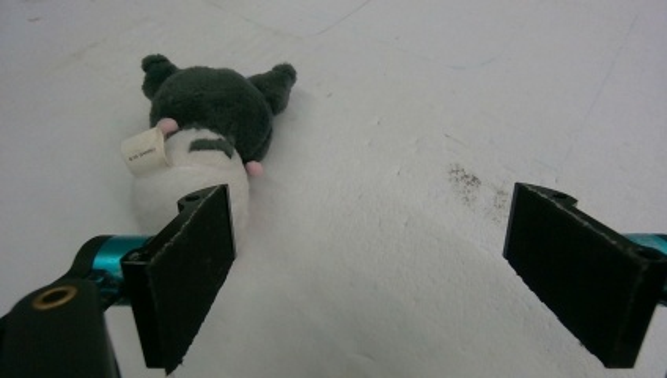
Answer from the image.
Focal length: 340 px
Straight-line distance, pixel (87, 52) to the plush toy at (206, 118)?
8.1 inches.
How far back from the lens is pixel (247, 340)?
5.8 inches.
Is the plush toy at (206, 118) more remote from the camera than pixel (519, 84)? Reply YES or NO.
NO.
